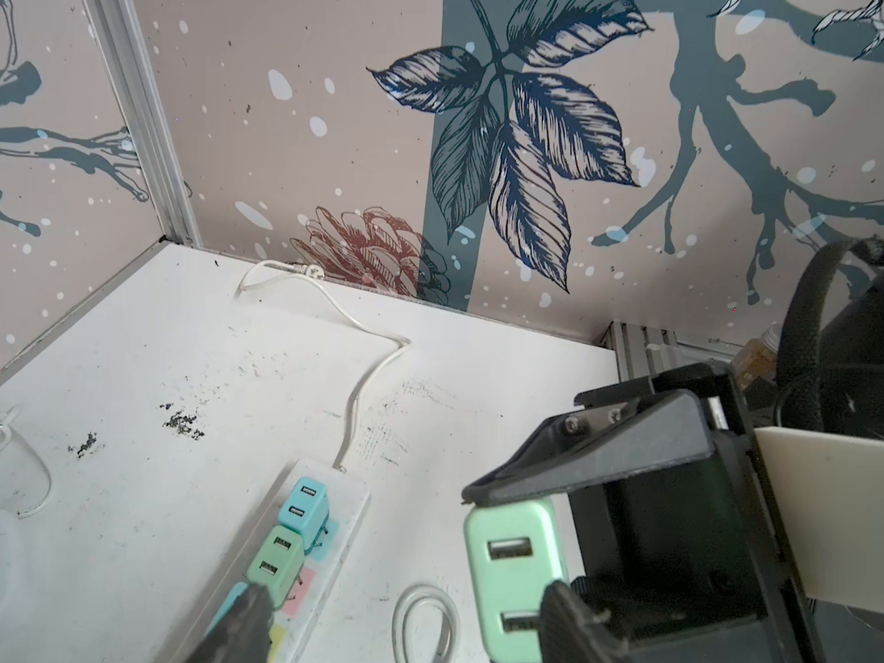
**Is it more than 0.45 meters in a straight line from the gripper's fingertips to the blue plug located at (304, 506)?**
no

**what move in the camera's directions, left/right, up/down and forward/back, gets the green plug located at (276, 557) to where the strip located at (351, 512) is? Use meters.**
right 0.045 meters, up 0.005 meters, forward 0.075 meters

